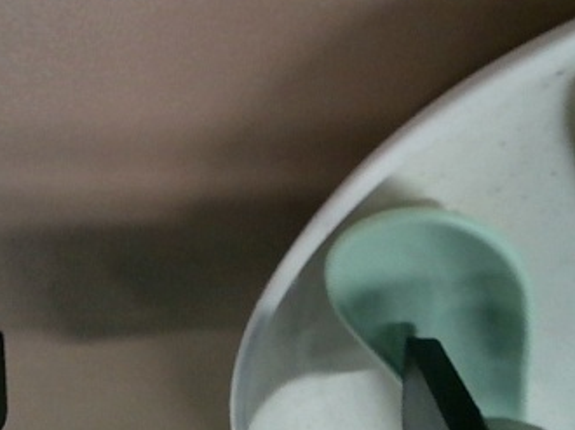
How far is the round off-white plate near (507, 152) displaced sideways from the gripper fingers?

In the left-right direction, the round off-white plate is displaced from the claw by 6.0 cm to the right.

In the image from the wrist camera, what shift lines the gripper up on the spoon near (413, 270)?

The lateral and vertical move bringing the gripper in line with the spoon near (413, 270) is 4.4 cm to the right and 3.4 cm up.

